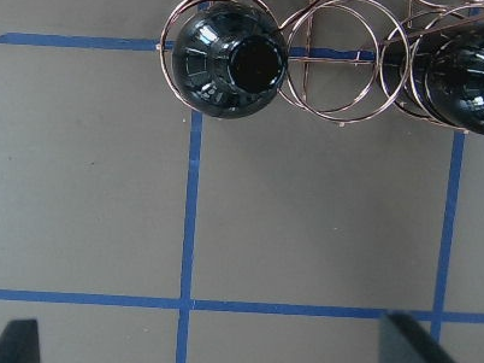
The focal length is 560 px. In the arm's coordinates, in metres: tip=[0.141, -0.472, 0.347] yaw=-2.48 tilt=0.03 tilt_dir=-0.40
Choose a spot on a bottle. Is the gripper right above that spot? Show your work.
Bottle: pixel (229, 54)
Spot straight below the gripper: (184, 160)
Gap right in the image ≈ 0.017 m
Gap up in the image ≈ 0.082 m
Image right, in the arm's axes = (cos(yaw), sin(yaw)) = (cos(-2.48), sin(-2.48)) = (-0.789, -0.614)
Image up, in the arm's axes = (-sin(yaw), cos(yaw)) = (0.614, -0.789)
Move = gap right × image right + gap up × image up = 0.017 × (-0.789, -0.614) + 0.082 × (0.614, -0.789) = (0.037, -0.075) m
New position = tip + move = (0.141, -0.472) + (0.037, -0.075) = (0.178, -0.547) m
Distance to move = √(0.037² + (-0.075)²) = 0.084 m
Lined up (within 0.02 m)? 0.084 ≥ 0.02, so no
